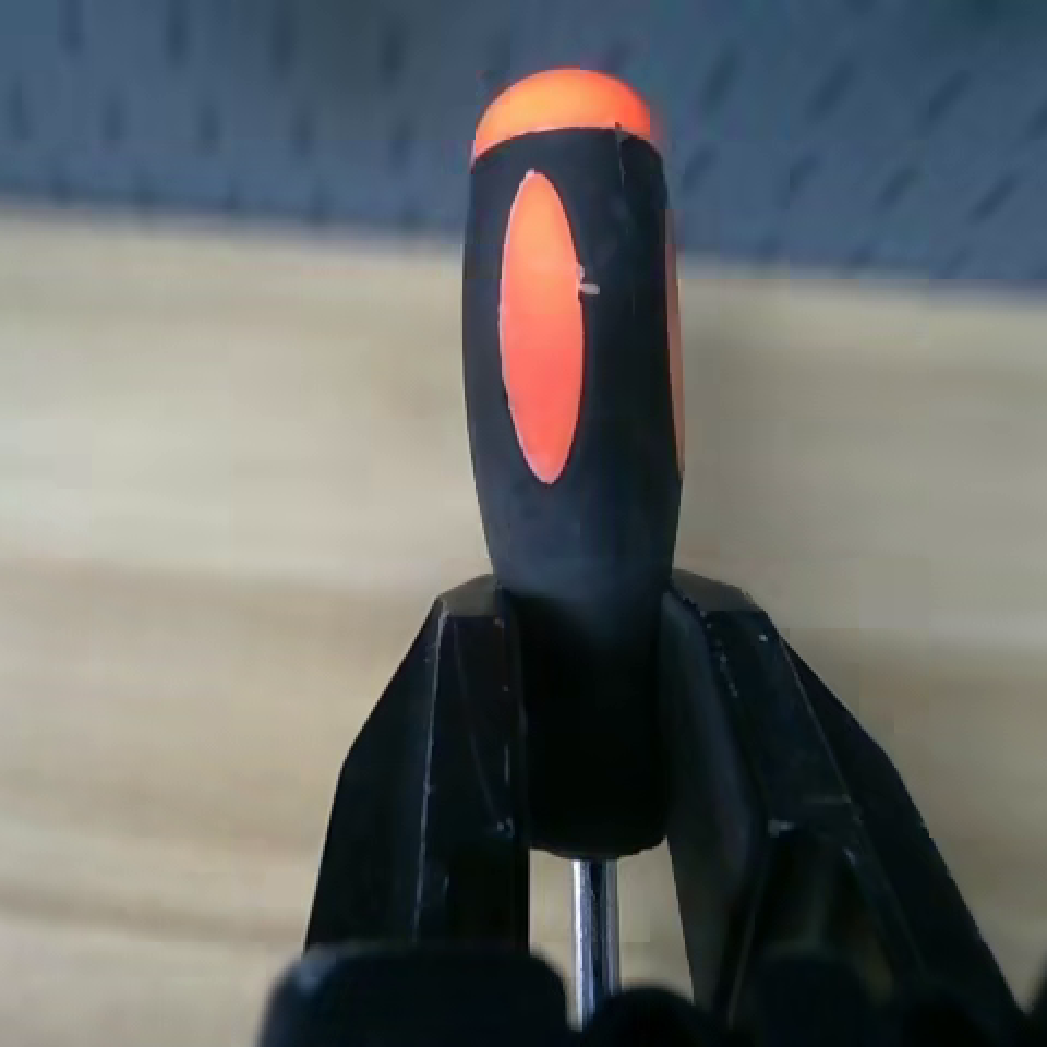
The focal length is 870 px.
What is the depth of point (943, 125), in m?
0.194
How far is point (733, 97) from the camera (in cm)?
19.4
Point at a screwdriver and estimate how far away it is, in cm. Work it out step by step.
Position in the image: (570, 315)
Opposite edges: (488, 550), (674, 540)
Apparent size = √((674 − 488)² + (550 − 540)²) = 186 px
True size ≈ 1.9 cm
Distance = focal length × true size / apparent size = 870 × 1.9 / 186 = 8.9 cm
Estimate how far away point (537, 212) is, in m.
0.086
